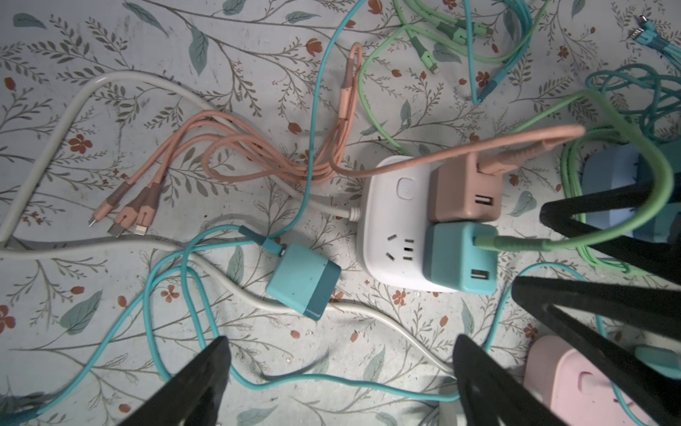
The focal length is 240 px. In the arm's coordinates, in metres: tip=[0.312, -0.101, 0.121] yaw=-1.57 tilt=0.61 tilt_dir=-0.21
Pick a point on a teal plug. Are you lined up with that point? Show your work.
Teal plug: pixel (459, 265)
Going straight down, the gripper lands at: (322, 303)
Error right in the image ≈ 0.078 m
Error up in the image ≈ 0.027 m
Image right, in the arm's axes = (cos(yaw), sin(yaw)) = (cos(-1.57), sin(-1.57)) = (0.001, -1.000)
Image up, in the arm's axes = (-sin(yaw), cos(yaw)) = (1.000, 0.001)
Move = error right * image right + error up * image up = 0.078 * (0.001, -1.000) + 0.027 * (1.000, 0.001) = (0.027, -0.078) m
Goal = tip + move = (0.312, -0.101) + (0.027, -0.078) = (0.339, -0.179) m
Distance to move = sqrt(0.027^2 + (-0.078)^2) = 0.083 m
Lined up (within 0.02 m)? 0.083 >= 0.02, so no
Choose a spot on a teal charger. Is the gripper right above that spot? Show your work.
Teal charger: pixel (306, 276)
Going straight down, the gripper lands at: (322, 303)
Error right in the image ≈ -0.012 m
Error up in the image ≈ 0.018 m
Image right, in the arm's axes = (cos(yaw), sin(yaw)) = (cos(-1.57), sin(-1.57)) = (0.001, -1.000)
Image up, in the arm's axes = (-sin(yaw), cos(yaw)) = (1.000, 0.001)
Move = error right * image right + error up * image up = -0.012 * (0.001, -1.000) + 0.018 * (1.000, 0.001) = (0.018, 0.012) m
Goal = tip + move = (0.312, -0.101) + (0.018, 0.012) = (0.330, -0.089) m
Distance to move = sqrt(0.018^2 + 0.012^2) = 0.022 m
Lined up (within 0.02 m)? 0.022 >= 0.02, so no
